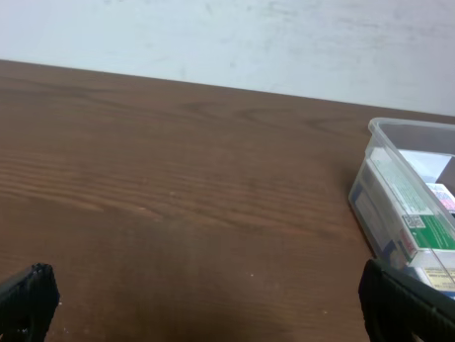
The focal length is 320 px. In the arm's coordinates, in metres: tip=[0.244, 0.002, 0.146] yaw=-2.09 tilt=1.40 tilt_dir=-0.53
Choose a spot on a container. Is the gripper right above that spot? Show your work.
Container: at (431, 193)
Going straight down, the gripper lands: below the picture
Offset right in the picture ≈ 0.212 m
Offset up in the picture ≈ 0.155 m
Picture right, in the arm's axes = (cos(yaw), sin(yaw)) = (cos(-2.09), sin(-2.09)) = (-0.496, -0.868)
Picture up, in the arm's axes = (-sin(yaw), cos(yaw)) = (0.868, -0.496)
Move = offset right × picture right + offset up × picture up = 0.212 × (-0.496, -0.868) + 0.155 × (0.868, -0.496) = (0.029, -0.261) m
New position = tip + move = (0.244, 0.002) + (0.029, -0.261) = (0.273, -0.259) m
Length of the move = √(0.029² + (-0.261)²) = 0.263 m
Lined up (within 0.02 m)? 0.263 ≥ 0.02, so no
